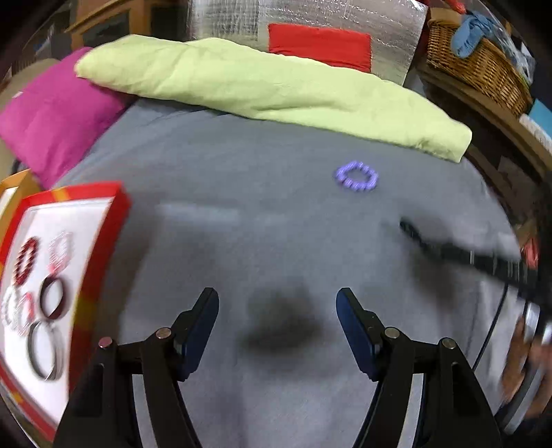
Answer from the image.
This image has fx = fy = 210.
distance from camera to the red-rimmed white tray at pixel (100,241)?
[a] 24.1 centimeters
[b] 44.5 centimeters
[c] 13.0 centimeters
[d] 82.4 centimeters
[c]
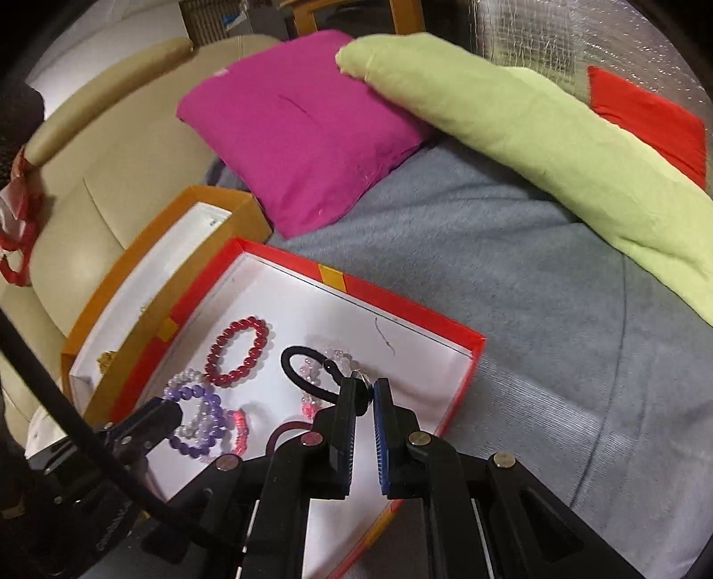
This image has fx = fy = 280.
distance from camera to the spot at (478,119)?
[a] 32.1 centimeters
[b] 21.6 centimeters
[b]
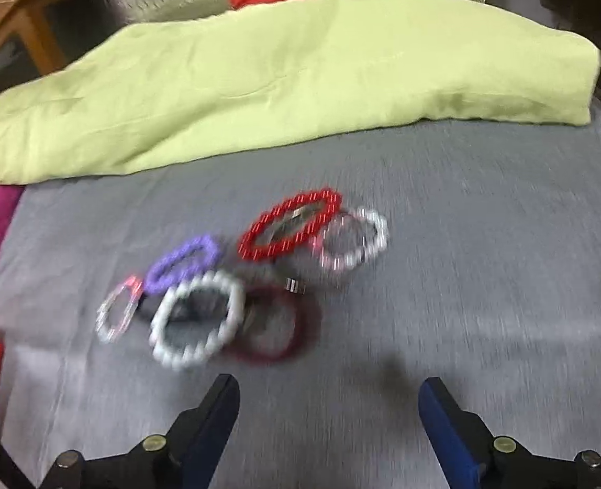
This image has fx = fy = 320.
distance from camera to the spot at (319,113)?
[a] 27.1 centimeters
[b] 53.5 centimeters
[a]
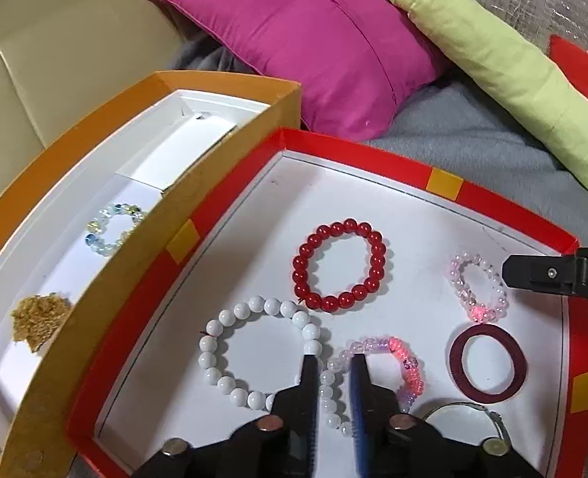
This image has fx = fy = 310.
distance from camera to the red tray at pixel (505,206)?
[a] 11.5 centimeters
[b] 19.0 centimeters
[b]
